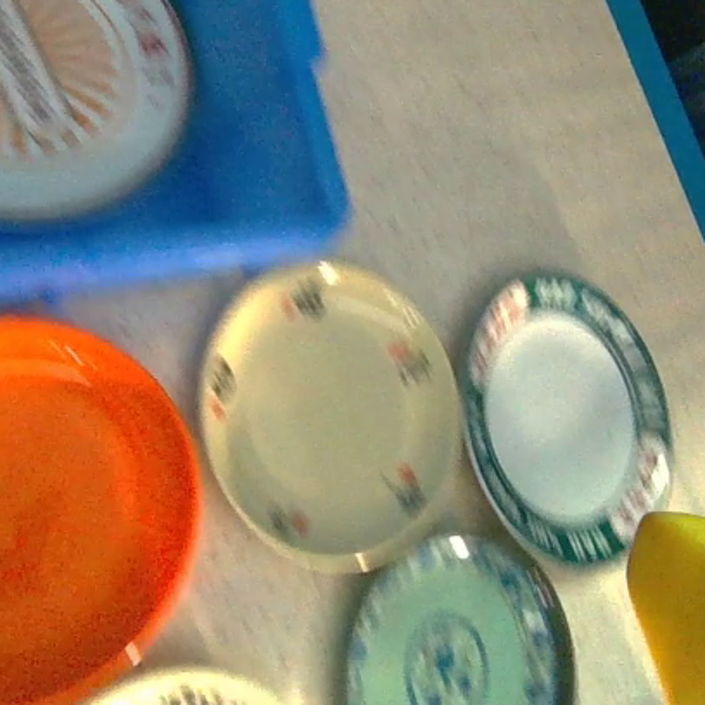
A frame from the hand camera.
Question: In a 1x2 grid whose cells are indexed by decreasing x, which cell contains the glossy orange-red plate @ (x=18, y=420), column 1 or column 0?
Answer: Column 1

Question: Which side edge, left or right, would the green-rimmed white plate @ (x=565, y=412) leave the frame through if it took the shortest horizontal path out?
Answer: Right

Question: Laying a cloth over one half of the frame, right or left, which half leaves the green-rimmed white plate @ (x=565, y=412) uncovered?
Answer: Left

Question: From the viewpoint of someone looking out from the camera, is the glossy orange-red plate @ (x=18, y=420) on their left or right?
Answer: Left

